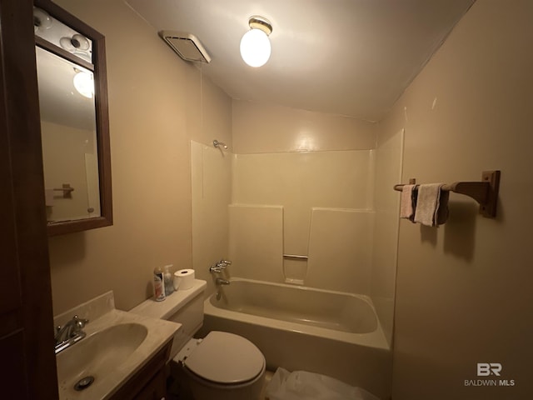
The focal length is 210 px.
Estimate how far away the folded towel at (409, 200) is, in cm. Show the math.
Edges: (409, 184), (406, 219)
Real size ~ 18.4 cm
Apparent size = sqrt((409 - 406)**2 + (219 - 184)**2) = 35 px
Distance from the camera = focal length * real size / apparent size = 210 * 18.4 / 35 = 110.4 cm
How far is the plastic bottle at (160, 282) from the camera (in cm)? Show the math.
Edges: (157, 267), (159, 301)
Real size ~ 21.1 cm
Apparent size = sqrt((159 - 157)**2 + (301 - 267)**2) = 34 px
Distance from the camera = focal length * real size / apparent size = 210 * 21.1 / 34 = 130.3 cm
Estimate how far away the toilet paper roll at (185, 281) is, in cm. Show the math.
Edges: (184, 268), (184, 290)
Real size ~ 14.8 cm
Apparent size = 290 - 268 = 22 px
Distance from the camera = focal length * real size / apparent size = 210 * 14.8 / 22 = 141.3 cm
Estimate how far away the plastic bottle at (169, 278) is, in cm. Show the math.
Edges: (167, 264), (169, 294)
Real size ~ 20.0 cm
Apparent size = sqrt((169 - 167)**2 + (294 - 264)**2) = 30 px
Distance from the camera = focal length * real size / apparent size = 210 * 20.0 / 30 = 140.0 cm
